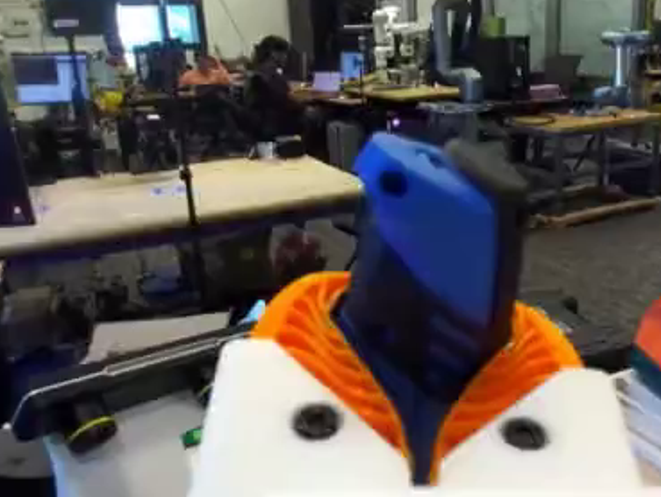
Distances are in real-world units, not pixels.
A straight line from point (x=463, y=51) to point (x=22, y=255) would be 3.1 m long.
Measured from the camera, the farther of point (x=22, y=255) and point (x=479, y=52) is point (x=479, y=52).
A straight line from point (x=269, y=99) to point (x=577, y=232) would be 2.3 m long.
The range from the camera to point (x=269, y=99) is 4.6 m.
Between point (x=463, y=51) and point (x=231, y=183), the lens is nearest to point (x=231, y=183).
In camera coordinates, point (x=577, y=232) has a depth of 4.0 m.
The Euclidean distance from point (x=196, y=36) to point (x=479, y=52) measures 2.4 m.
